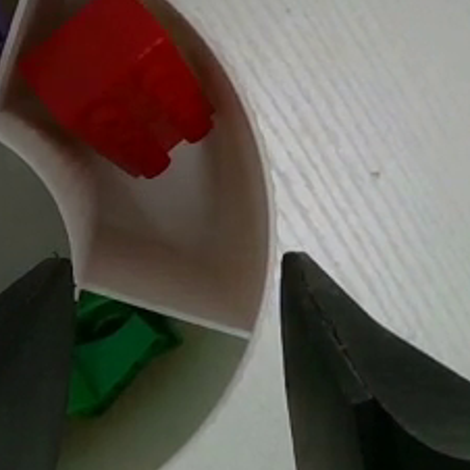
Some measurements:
**Give the pixel coordinates of a red brick.**
(121, 80)

